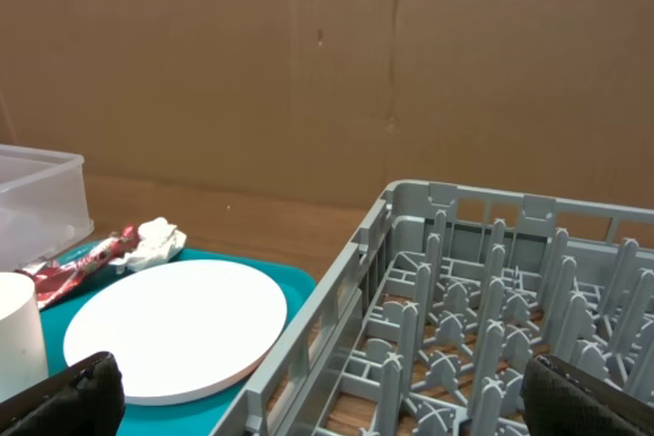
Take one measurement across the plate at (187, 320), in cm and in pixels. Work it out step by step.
True span ≈ 18.3 cm
Opposite edges: (67, 362), (284, 303)
Span in pixels = √((284 - 67)² + (362 - 303)²) = 225 px
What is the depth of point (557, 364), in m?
0.085
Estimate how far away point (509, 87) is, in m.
0.529
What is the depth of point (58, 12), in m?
0.722
